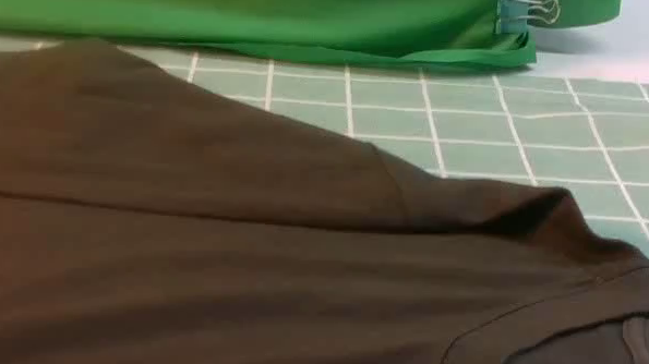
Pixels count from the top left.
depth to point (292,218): 491 millimetres
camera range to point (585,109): 616 millimetres
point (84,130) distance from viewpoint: 566 millimetres
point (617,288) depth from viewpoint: 440 millimetres
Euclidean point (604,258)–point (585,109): 175 millimetres
